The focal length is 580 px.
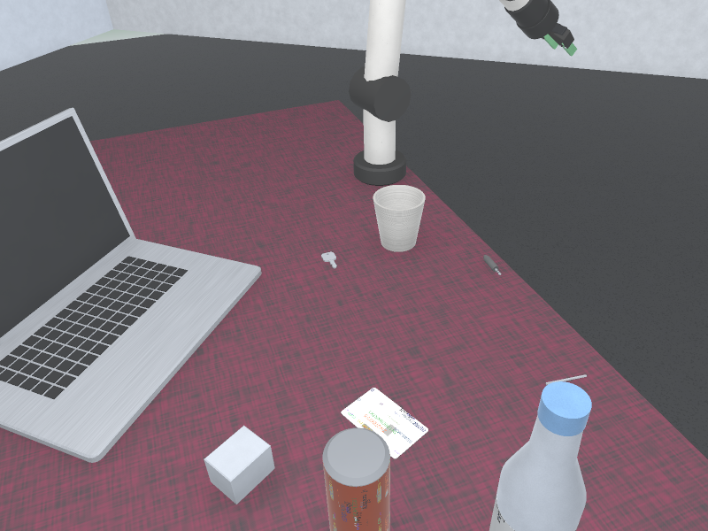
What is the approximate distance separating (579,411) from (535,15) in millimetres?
945

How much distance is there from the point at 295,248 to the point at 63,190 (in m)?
0.34

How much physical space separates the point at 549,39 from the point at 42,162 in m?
0.99

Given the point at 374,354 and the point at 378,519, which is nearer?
the point at 378,519

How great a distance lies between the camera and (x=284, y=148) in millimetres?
1225

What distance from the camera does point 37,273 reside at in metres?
0.78

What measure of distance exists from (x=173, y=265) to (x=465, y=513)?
55.3 centimetres

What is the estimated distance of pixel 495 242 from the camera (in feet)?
6.66

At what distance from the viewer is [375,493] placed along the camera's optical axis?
0.44 m

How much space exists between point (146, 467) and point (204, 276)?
0.31 meters

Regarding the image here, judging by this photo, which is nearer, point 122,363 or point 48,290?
point 122,363

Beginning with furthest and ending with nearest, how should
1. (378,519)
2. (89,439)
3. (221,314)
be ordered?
(221,314) > (89,439) > (378,519)

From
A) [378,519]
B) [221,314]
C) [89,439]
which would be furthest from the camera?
[221,314]

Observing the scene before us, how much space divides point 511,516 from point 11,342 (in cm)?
65.1

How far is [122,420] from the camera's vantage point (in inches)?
24.99

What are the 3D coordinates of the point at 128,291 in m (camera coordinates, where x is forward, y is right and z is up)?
(0.820, -0.321, -0.037)

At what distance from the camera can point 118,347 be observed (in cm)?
72.9

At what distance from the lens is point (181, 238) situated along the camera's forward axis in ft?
3.12

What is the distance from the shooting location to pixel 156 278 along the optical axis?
0.84m

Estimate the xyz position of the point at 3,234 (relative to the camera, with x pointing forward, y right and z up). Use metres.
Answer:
(0.737, -0.449, 0.039)

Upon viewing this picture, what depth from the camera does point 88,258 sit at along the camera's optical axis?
0.85m

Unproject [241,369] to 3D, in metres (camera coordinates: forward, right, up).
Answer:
(0.708, -0.139, -0.128)

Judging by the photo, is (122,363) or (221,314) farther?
(221,314)
